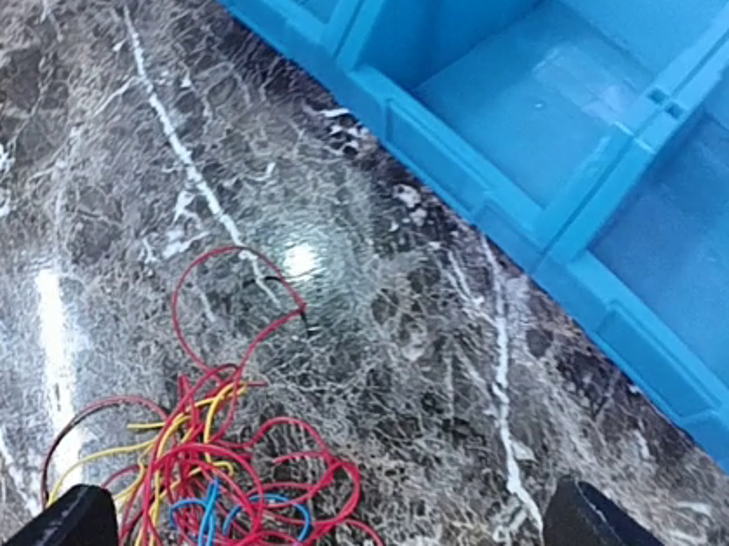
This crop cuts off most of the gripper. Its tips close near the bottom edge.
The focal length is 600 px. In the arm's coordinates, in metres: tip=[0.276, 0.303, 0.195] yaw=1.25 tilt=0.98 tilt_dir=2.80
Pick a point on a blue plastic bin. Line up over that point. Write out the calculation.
Blue plastic bin: at (667, 145)
Spot straight below the gripper: (320, 533)
Error right in the image ≈ 0.152 m
Error up in the image ≈ 0.144 m
Image right, in the arm's axes = (cos(yaw), sin(yaw)) = (cos(1.25), sin(1.25)) = (0.315, 0.949)
Image up, in the arm's axes = (-sin(yaw), cos(yaw)) = (-0.949, 0.315)
Move = error right · image right + error up · image up = 0.152 · (0.315, 0.949) + 0.144 · (-0.949, 0.315) = (-0.089, 0.190) m
New position = tip + move = (0.276, 0.303) + (-0.089, 0.190) = (0.187, 0.493) m
Length of the move = √((-0.089)² + 0.190²) = 0.210 m
Lined up to begin with (within 0.02 m)? 0.210 ≥ 0.02, so no
